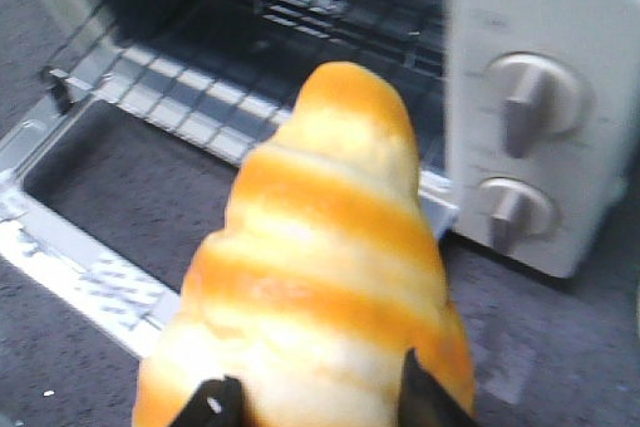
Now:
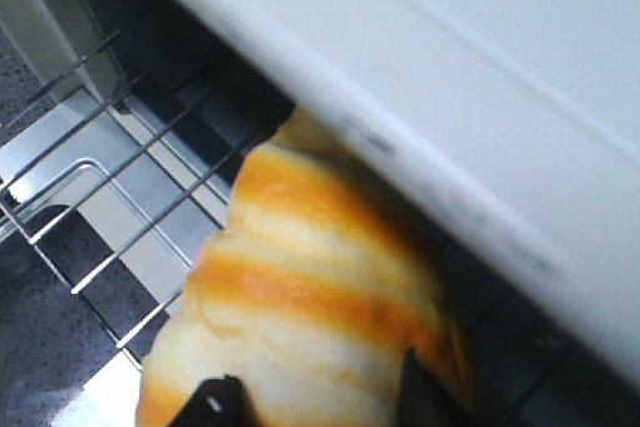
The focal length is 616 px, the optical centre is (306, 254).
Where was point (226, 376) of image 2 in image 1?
moved
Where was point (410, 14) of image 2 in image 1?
out of view
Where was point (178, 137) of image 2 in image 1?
[163, 52]
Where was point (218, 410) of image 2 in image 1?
on the gripper
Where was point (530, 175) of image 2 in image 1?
out of view
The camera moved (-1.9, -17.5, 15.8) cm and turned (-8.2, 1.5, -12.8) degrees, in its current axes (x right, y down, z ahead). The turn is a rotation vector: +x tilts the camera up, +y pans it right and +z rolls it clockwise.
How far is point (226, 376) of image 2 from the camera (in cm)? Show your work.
Same point in image 1: it moved, so can't triangulate
Depth by eye ≈ 11.4 cm
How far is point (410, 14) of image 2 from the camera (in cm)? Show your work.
Same point in image 1: out of view, so can't triangulate
Depth by eye ≈ 5.9 cm
